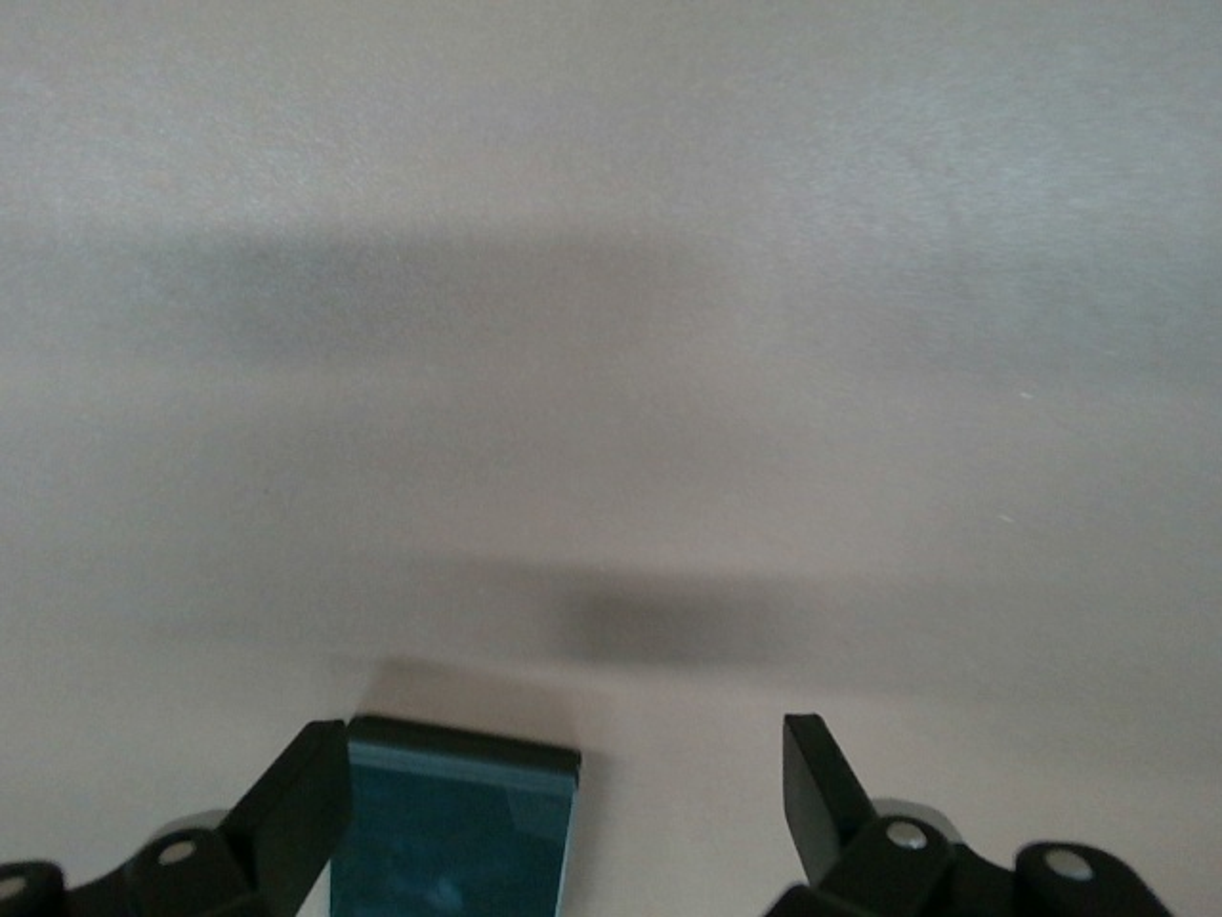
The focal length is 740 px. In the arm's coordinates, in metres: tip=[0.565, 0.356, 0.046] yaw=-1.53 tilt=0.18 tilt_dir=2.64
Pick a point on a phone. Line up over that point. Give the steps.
Phone: at (459, 822)
Where the gripper would land: (591, 626)
Error right in the image ≈ -0.038 m
Error up in the image ≈ -0.056 m
Image right, in the arm's axes = (cos(yaw), sin(yaw)) = (cos(-1.53), sin(-1.53)) = (0.041, -0.999)
Image up, in the arm's axes = (-sin(yaw), cos(yaw)) = (0.999, 0.041)
Move = error right * image right + error up * image up = -0.038 * (0.041, -0.999) + (-0.056) * (0.999, 0.041) = (-0.058, 0.036) m
Target = tip + move = (0.565, 0.356) + (-0.058, 0.036) = (0.507, 0.392) m
Length of the move = sqrt((-0.058)^2 + 0.036^2) = 0.068 m
Lined up before moving (within 0.02 m)? 0.068 >= 0.02, so no
